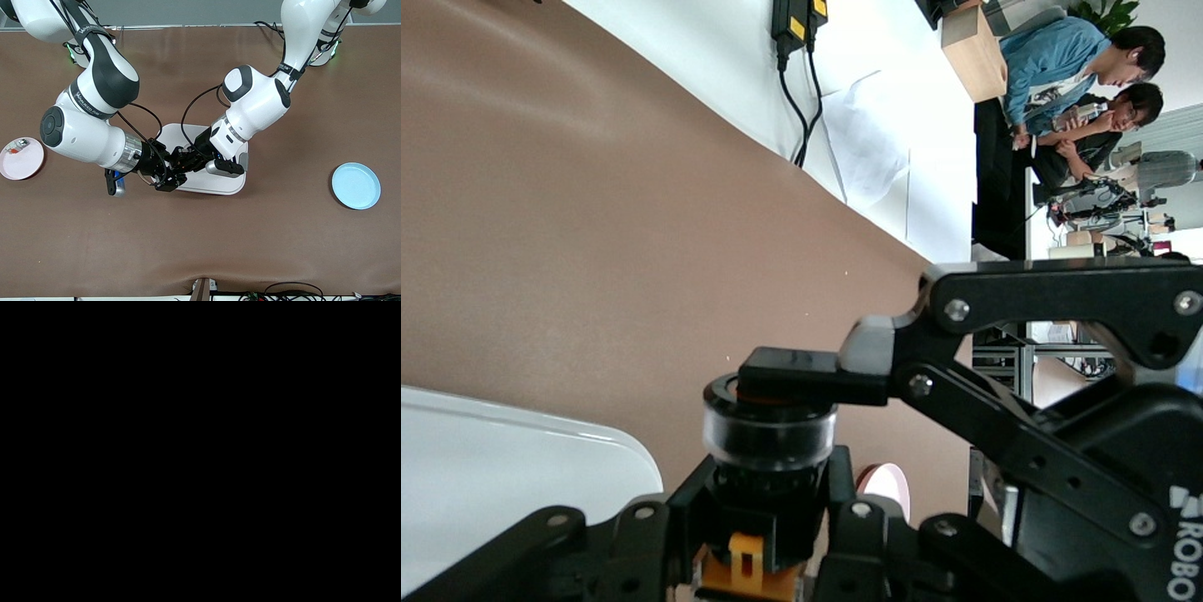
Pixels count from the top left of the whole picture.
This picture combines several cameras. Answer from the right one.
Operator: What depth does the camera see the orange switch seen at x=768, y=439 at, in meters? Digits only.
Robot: 0.117
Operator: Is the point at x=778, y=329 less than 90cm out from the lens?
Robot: Yes.
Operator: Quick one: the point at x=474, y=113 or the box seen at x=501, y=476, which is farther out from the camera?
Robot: point at x=474, y=113
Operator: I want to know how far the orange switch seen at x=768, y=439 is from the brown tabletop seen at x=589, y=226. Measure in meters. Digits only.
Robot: 0.394
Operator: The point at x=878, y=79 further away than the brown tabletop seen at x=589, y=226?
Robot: Yes.
